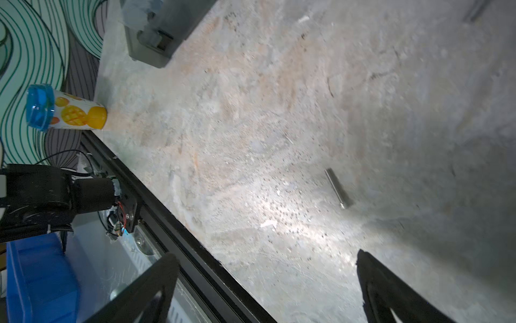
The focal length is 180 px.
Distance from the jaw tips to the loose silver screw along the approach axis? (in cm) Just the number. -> 7.4
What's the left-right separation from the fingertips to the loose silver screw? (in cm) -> right: 6.8
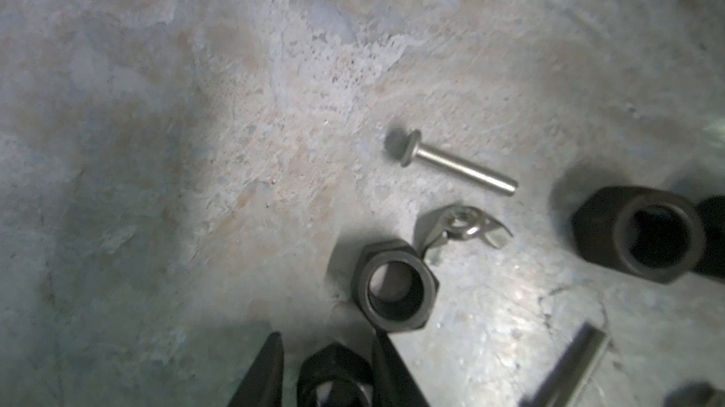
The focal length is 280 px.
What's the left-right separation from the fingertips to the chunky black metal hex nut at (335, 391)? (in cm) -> right: 0.3
